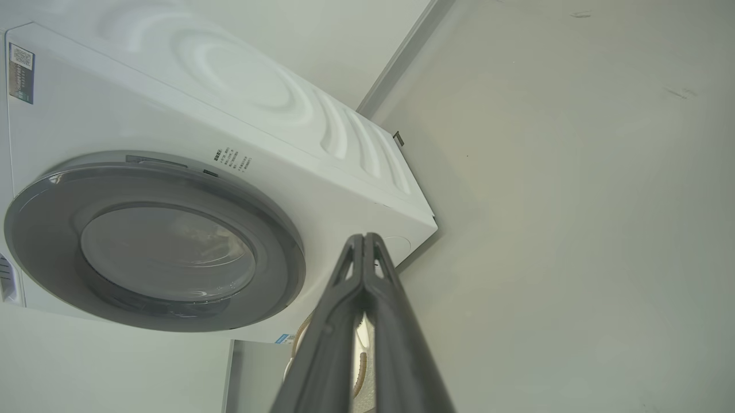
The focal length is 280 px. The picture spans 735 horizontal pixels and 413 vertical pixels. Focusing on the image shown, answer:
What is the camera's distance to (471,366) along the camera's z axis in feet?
1.51

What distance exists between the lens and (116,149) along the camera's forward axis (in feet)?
1.21

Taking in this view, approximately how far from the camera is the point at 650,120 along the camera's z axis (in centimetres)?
38.0

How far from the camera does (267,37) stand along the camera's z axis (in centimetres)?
83.5

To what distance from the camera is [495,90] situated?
25.55 inches

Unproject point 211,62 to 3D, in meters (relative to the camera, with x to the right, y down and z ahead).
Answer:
(-0.259, -0.239, 0.469)

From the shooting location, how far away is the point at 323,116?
0.62m

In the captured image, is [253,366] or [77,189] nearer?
[77,189]

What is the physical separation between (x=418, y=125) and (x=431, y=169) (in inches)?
7.38

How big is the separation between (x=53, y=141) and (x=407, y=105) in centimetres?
83.8

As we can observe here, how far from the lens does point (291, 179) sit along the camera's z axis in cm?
44.4

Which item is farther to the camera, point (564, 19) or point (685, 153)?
point (564, 19)

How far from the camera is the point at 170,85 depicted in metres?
0.36

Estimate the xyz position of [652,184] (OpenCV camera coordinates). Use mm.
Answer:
(372, -26, 356)

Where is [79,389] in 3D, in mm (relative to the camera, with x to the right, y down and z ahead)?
(-1044, 673, 968)

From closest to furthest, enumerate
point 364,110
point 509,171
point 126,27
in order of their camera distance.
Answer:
1. point 126,27
2. point 509,171
3. point 364,110

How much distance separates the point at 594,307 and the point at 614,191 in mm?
164

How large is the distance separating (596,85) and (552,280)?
1.091 feet

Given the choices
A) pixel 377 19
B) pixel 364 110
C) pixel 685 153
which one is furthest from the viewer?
pixel 364 110

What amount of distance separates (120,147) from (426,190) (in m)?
0.59

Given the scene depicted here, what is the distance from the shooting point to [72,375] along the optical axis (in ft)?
3.20

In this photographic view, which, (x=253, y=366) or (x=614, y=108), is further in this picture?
(x=253, y=366)

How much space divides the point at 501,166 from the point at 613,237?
0.773 ft
